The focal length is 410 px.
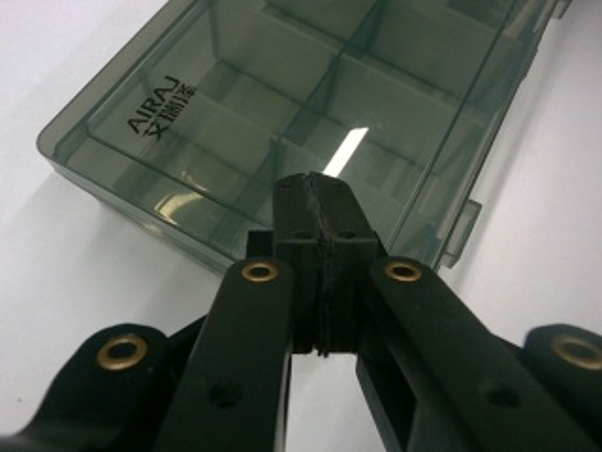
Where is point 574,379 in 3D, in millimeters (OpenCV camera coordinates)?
(38, 21, 58)

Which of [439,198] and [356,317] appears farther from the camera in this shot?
[439,198]

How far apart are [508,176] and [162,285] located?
17.0cm

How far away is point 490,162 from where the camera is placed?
206 millimetres

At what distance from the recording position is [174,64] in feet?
0.567

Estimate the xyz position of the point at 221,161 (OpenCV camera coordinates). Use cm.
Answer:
(-2.8, -2.3, 14.3)

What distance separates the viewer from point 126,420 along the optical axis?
0.160 ft

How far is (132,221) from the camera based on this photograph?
0.573ft

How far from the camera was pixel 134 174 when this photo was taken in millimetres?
136

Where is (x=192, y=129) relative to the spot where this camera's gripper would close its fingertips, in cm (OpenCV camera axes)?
(-3.8, -3.1, 3.9)

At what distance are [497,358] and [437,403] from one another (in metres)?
0.011

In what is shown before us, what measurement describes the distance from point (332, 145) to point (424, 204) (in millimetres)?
69

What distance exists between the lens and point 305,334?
0.285ft

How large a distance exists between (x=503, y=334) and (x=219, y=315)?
0.151 metres

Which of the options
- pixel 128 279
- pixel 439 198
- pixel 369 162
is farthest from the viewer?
pixel 369 162

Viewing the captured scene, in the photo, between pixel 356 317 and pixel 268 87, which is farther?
pixel 268 87

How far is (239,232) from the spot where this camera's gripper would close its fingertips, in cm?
3.3

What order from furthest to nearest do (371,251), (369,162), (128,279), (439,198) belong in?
(369,162)
(128,279)
(439,198)
(371,251)

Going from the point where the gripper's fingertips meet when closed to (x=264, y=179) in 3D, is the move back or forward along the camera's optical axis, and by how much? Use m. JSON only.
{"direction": "forward", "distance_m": 0.037}

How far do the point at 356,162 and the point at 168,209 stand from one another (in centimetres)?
9.7

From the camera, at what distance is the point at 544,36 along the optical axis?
0.242m

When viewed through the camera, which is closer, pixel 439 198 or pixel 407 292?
pixel 407 292

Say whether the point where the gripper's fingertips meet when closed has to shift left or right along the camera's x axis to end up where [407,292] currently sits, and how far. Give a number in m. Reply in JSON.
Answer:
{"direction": "right", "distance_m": 0.020}

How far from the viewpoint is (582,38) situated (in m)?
0.244

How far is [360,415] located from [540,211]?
12.8 centimetres

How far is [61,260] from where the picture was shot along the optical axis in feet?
0.542

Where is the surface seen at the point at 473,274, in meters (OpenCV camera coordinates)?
(0.076, 0.021, 0.184)
